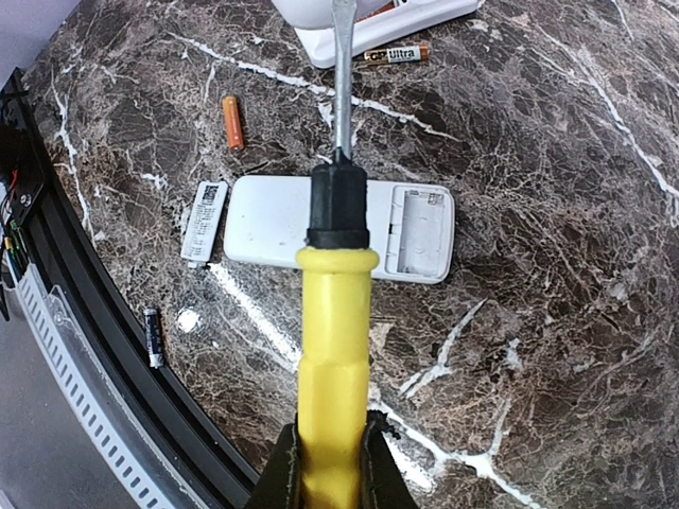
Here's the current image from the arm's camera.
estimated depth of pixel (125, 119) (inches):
11
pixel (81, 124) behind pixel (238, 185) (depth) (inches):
3
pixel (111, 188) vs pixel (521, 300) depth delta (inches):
3
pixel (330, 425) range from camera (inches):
3
